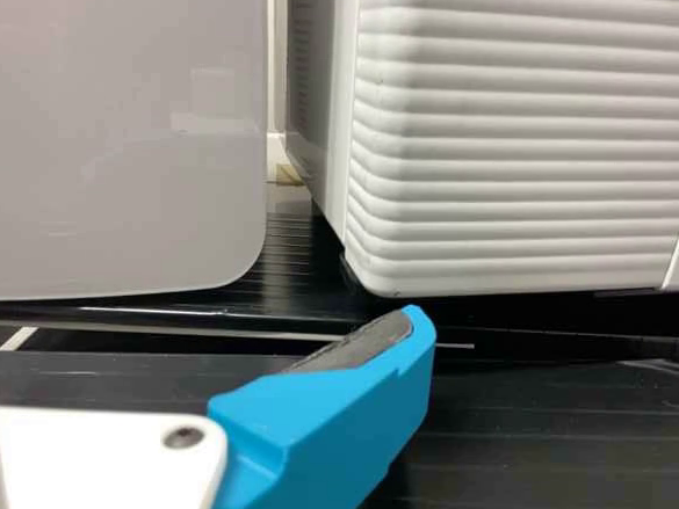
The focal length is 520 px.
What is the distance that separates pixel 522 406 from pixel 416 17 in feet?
0.572

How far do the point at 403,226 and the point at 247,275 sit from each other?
13.5 centimetres

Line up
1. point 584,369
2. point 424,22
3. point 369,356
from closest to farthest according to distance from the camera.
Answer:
1. point 369,356
2. point 424,22
3. point 584,369

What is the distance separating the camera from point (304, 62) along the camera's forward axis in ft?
1.205

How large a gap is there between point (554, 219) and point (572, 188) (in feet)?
0.053

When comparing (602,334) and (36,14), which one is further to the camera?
(602,334)

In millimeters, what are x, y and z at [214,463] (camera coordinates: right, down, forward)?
(-17, 28, 71)

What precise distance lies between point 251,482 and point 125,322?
0.763 feet

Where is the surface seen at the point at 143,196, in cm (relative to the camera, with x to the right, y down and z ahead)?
(-9.8, -2.9, 26.3)

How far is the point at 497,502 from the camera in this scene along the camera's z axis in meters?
0.190

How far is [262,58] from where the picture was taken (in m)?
0.247

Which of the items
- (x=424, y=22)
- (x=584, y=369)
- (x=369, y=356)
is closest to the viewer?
(x=369, y=356)

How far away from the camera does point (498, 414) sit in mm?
235

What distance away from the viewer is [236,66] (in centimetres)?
24.5

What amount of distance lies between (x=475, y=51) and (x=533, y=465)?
16.6cm

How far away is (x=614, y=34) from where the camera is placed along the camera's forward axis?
21.0cm

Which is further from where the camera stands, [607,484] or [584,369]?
[584,369]

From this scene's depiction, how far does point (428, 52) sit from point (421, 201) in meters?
0.061

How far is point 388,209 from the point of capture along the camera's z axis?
0.759 feet

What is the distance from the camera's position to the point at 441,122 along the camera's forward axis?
0.216 m

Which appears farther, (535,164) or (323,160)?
(323,160)

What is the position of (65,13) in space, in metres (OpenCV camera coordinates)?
(-0.115, -0.101, 0.222)

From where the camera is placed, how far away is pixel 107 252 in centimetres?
27.3
